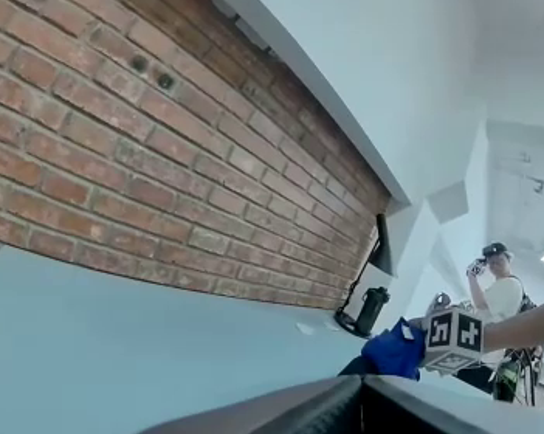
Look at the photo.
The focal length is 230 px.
Q1. How far does the camera sit from the spot at (513, 65) in cm? A rough figure will do.
A1. 99

Q2. Compute the norm of the vector from the spot at (244, 56) to the spot at (330, 175). I need it in cm. A rough figure will do.
A2. 49

Q3. What's the distance between the spot at (361, 220) and the spot at (405, 196) in cm? A rough figure will do.
A3. 26

